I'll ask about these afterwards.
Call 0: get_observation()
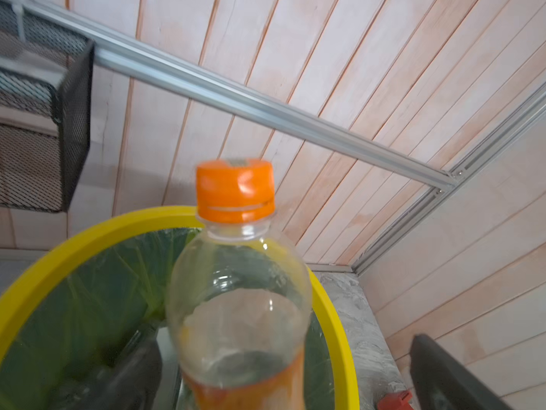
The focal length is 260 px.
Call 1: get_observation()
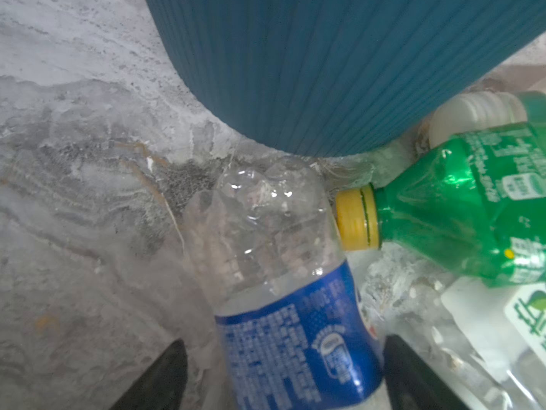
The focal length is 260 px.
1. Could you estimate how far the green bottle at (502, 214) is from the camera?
9.8 cm.
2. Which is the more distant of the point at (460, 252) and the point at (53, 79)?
The point at (53, 79).
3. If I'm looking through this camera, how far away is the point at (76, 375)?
11.7 cm.
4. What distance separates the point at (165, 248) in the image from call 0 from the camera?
27.9 cm.
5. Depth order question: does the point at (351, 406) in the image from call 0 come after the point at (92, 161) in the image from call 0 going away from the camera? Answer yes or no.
No.
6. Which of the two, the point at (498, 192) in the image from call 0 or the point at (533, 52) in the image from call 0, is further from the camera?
The point at (498, 192) in the image from call 0.
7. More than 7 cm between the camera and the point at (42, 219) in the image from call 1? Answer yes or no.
Yes.
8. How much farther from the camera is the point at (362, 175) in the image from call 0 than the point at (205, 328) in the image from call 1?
45.4 cm.
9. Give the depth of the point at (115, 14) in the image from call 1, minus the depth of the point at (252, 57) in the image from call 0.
-20.5 cm.
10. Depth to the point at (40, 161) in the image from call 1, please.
13.4 cm.
